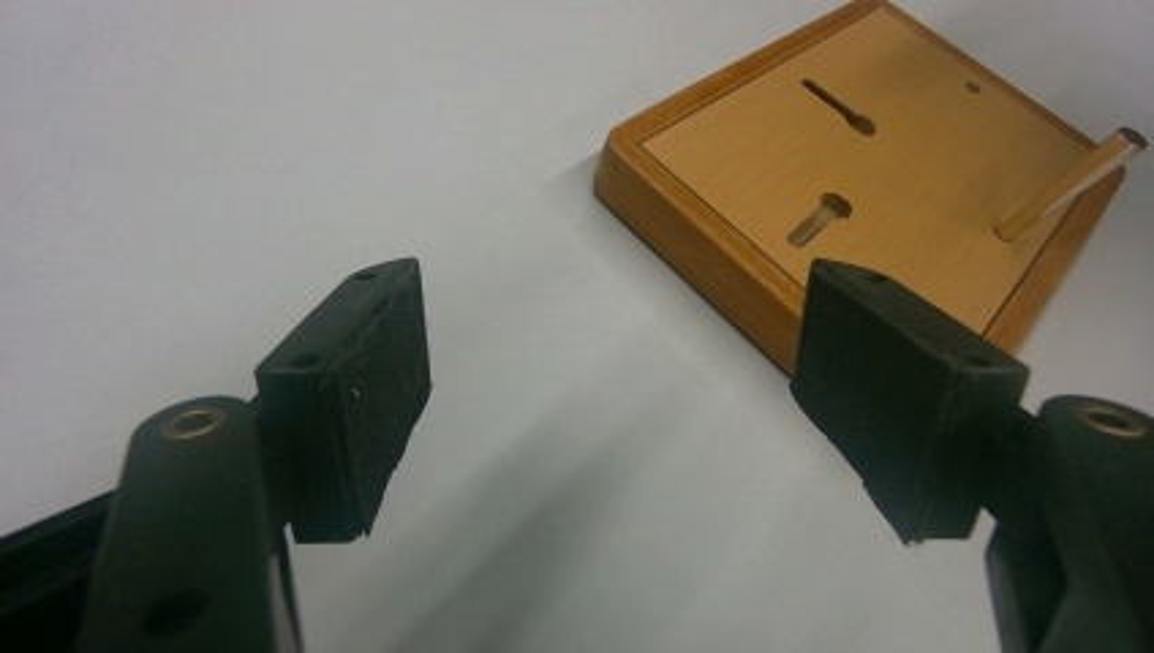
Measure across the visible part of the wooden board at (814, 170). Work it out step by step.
Real span ≈ 12.4 cm
Endpoints: (695, 88), (1032, 319)
Span in the image = √((1032 - 695)² + (319 - 88)²) = 409 px
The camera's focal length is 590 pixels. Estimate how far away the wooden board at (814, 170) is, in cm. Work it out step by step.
Distance = focal length × real span / span in the image = 590 × 12.4 / 409 = 17.9 cm
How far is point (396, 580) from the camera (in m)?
0.120
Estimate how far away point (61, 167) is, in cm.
15.4
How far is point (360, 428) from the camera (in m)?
0.078
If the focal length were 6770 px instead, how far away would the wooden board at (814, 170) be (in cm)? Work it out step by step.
Distance = focal length × real span / span in the image = 6770 × 12.4 / 409 = 205.3 cm
